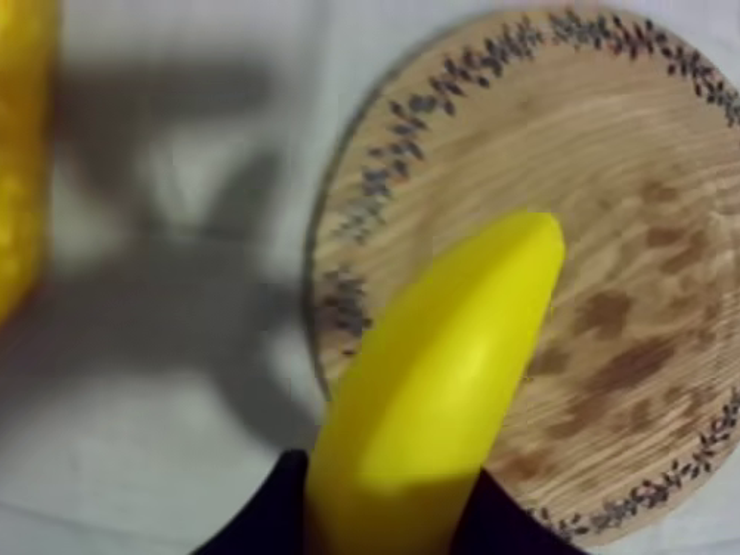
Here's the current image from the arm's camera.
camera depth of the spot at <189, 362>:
12 inches
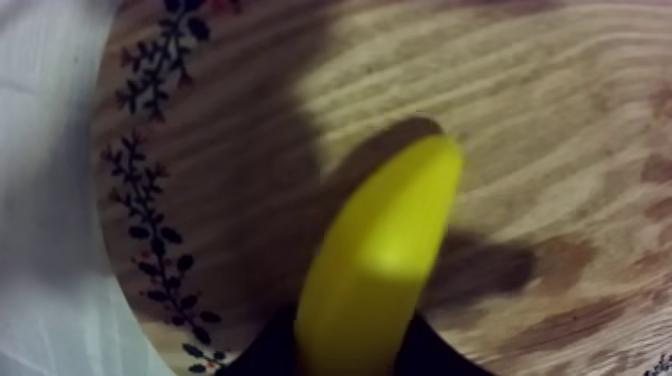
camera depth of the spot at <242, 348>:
6 inches
